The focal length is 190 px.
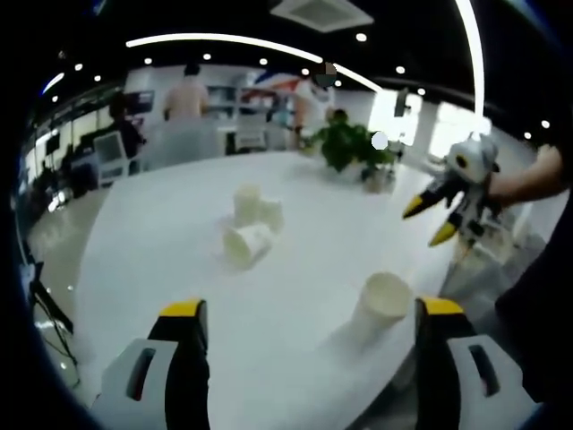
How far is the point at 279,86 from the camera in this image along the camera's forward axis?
463.8 cm

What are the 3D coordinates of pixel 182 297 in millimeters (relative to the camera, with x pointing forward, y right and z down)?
(254, -213, 131)

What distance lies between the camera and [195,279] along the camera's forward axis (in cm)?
29.4

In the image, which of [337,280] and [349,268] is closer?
[337,280]

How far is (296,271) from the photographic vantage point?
36.0 cm

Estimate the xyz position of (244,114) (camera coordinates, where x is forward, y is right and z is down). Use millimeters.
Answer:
(4365, -1680, -2858)

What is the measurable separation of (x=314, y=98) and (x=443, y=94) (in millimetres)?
4900

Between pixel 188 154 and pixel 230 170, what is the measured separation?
36.2 centimetres

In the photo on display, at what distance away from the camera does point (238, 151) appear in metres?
2.667

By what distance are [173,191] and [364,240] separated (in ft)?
2.227

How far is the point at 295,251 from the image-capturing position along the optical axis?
1.347ft

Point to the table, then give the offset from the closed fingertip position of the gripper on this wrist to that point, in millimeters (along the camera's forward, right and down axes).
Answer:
[161, 242], offset (227, -341, 1)

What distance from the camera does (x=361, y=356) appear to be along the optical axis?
0.219 m

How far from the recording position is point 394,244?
0.486 meters

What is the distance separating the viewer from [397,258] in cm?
43.2

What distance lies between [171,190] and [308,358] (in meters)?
0.708

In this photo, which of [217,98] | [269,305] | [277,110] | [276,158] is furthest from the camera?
[277,110]

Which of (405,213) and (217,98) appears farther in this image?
(217,98)
